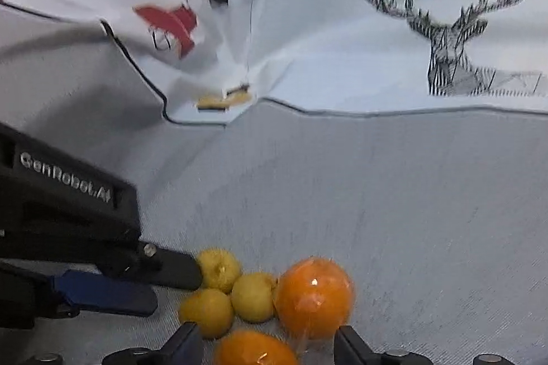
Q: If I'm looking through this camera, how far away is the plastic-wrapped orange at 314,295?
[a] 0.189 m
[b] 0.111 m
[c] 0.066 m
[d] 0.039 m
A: [a] 0.189 m
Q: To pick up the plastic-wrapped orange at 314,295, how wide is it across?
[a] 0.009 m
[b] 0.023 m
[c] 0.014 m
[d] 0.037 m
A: [d] 0.037 m
